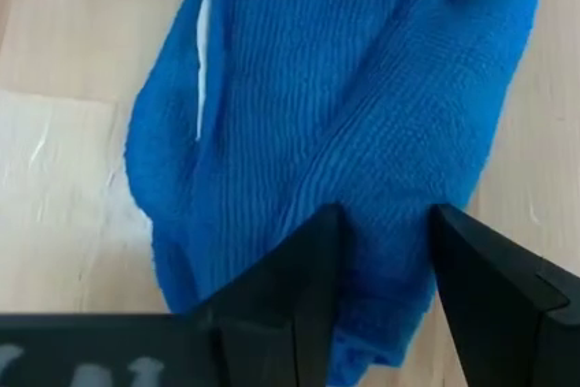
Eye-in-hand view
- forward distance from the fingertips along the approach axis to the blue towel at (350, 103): 1.4 cm.
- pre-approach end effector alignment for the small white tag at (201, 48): Left: 4.8 cm, then up: 4.0 cm.
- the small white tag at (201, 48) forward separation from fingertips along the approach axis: 2.6 cm.
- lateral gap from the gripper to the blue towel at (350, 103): Left: 0.8 cm.
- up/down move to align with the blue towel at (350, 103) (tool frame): Up: 2.7 cm.
